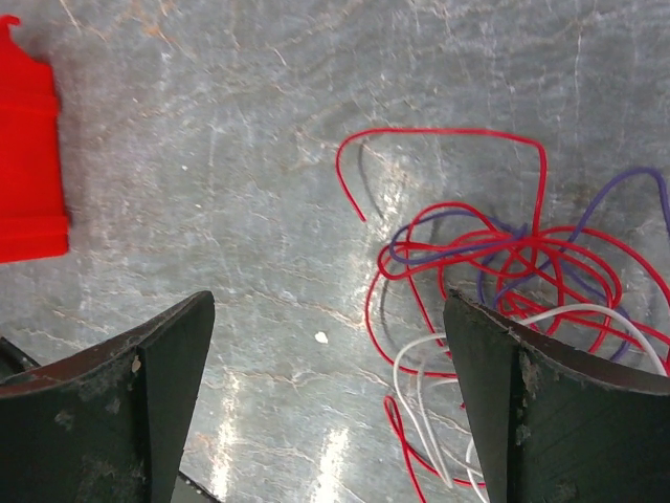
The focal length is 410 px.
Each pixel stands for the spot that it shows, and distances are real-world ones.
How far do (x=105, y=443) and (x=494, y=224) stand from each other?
15.5 centimetres

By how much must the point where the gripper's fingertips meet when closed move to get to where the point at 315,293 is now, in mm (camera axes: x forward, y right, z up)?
(72, -7, -4)

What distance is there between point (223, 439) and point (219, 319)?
0.274 ft

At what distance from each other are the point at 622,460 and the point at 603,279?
4.50 inches

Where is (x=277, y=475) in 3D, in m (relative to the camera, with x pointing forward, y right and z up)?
(0.252, -0.034, -0.138)

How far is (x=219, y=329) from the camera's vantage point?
259mm

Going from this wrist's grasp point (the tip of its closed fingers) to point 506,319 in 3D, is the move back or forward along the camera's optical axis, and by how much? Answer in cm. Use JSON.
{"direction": "back", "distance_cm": 3.6}

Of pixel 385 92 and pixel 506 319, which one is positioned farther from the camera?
pixel 385 92

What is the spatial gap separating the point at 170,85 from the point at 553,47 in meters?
0.211

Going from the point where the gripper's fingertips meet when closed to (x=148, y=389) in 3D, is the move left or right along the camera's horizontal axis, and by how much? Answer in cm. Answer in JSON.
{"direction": "left", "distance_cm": 4.2}

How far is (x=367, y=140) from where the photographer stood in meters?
0.195

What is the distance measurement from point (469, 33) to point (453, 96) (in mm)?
26

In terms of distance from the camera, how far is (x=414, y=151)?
18.6cm

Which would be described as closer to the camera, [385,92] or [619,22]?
[619,22]

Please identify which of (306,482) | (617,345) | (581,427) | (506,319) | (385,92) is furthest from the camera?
(306,482)

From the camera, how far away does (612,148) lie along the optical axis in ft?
0.492

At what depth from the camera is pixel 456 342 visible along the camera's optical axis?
0.136m

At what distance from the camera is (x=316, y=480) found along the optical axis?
238mm

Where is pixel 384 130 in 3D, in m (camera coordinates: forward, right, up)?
(0.191, 0.024, 0.057)

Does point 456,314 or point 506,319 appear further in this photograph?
point 456,314

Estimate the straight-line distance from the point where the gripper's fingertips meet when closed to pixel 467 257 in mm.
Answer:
70

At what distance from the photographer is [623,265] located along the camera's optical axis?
0.153 metres

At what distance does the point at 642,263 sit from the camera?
0.150 m

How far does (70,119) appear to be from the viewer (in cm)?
30.6

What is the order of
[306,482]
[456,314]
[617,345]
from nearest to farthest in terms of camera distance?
[456,314], [617,345], [306,482]

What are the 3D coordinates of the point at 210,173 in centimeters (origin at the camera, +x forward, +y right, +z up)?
(24.6, -7.3, 4.7)
